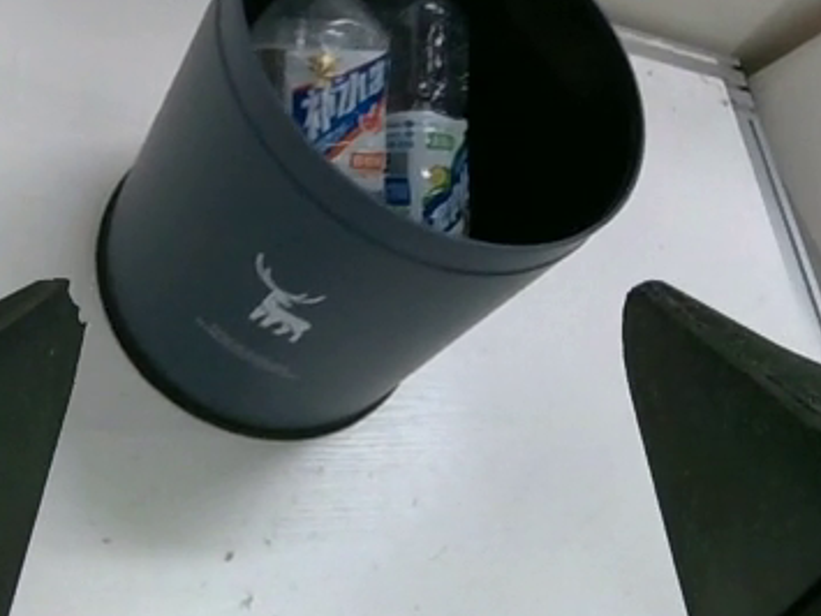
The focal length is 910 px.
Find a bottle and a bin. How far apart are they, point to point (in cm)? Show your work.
Bottle: at (317, 38), depth ≈ 43.8 cm
Bin: at (271, 297), depth ≈ 42.9 cm
Offset across the image ≈ 12.6 cm
Depth offset = 43.8 - 42.9 = 0.9 cm
Total distance = √(offset across the image² + depth offset²) = √(12.6² + 0.9²) = 12.6 cm
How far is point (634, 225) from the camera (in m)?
0.812
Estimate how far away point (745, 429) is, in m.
0.100
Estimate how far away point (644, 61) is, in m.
0.946
